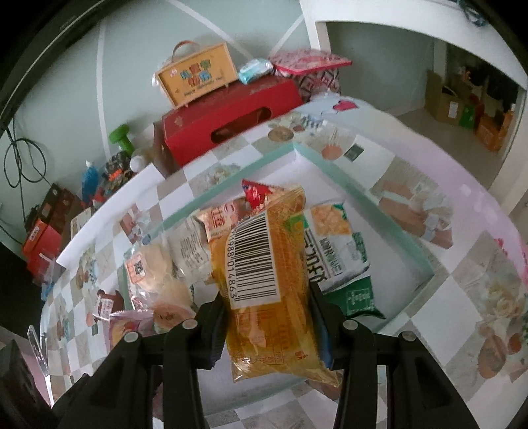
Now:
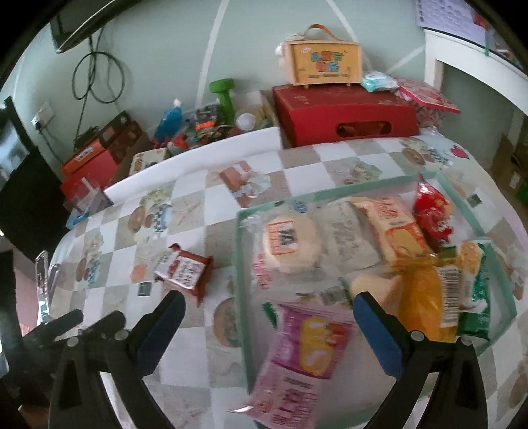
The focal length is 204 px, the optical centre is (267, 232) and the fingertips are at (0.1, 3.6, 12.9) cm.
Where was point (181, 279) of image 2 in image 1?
[104, 315]
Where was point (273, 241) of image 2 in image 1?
[131, 274]
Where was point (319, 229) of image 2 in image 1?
[170, 249]
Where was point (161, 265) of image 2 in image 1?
[94, 308]
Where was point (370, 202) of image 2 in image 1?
[206, 214]
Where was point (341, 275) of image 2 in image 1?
[195, 282]
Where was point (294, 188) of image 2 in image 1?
[165, 216]
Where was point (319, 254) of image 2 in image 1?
[171, 272]
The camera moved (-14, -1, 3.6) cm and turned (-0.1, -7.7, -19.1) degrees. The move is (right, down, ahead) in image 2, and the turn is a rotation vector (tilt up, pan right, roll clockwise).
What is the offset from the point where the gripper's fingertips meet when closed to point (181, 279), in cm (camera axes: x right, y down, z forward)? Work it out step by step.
In image 1: (104, 315)
Lens distortion: too large to triangulate
Depth by eye ≈ 19.9 cm
Right of the camera ≈ -9.2 cm
Down from the camera ≈ 5.0 cm
From the fingertips = (right, down, depth) − fingertips = (-9.2, 5.0, 19.9) − (0.1, 3.6, 12.9) = (-9.3, 1.4, 7.0) cm
Between the fingers? no
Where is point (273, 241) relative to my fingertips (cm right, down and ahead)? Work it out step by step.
In image 1: (131, 274)
Lens distortion: too large to triangulate
Depth by eye ≈ 17.4 cm
Right of the camera = (x − centre x) × depth ÷ focal length = (273 − 267) × 17.4 ÷ 204 = 0.5 cm
Down from the camera = (y − centre y) × depth ÷ focal length = (241 − 232) × 17.4 ÷ 204 = 0.8 cm
From the fingertips = (right, down, depth) − fingertips = (0.5, 0.8, 17.4) − (0.1, 3.6, 12.9) = (0.4, -2.8, 4.5) cm
Between the fingers? no
